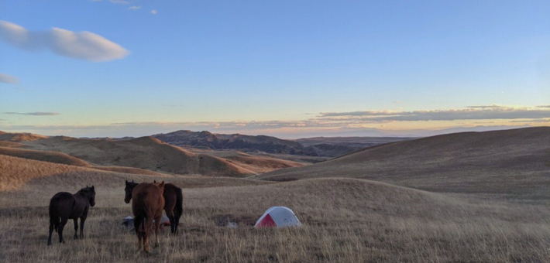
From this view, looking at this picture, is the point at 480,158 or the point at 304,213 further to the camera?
the point at 480,158

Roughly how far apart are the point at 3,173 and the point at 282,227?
3271 centimetres

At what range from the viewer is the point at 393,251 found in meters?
8.20

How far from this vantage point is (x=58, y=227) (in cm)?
986

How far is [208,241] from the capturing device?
9547 millimetres

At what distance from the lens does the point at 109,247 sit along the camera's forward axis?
357 inches

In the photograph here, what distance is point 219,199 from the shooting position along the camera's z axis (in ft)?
78.7

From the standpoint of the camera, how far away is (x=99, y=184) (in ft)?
124

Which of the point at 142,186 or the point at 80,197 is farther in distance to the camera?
the point at 80,197

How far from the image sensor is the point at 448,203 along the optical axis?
2523 cm

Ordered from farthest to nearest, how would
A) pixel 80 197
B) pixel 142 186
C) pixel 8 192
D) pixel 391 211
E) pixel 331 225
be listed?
pixel 8 192
pixel 391 211
pixel 331 225
pixel 80 197
pixel 142 186

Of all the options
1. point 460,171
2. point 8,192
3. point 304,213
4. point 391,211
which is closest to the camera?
point 304,213

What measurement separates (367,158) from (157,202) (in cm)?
6888

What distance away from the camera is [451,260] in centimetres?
730

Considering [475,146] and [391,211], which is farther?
[475,146]

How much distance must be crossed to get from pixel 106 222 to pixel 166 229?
10.3ft

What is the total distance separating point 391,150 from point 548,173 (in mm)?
41249

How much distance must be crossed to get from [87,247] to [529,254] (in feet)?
34.4

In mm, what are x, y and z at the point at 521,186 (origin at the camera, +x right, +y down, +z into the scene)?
(23317, 5161, 33031)

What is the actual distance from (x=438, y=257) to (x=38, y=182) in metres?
37.2

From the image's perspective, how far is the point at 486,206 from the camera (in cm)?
2408

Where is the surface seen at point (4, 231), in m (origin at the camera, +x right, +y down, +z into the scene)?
(-8.35, 3.09, 10.77)

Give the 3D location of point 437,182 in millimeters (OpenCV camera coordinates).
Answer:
(18849, 5983, 40594)
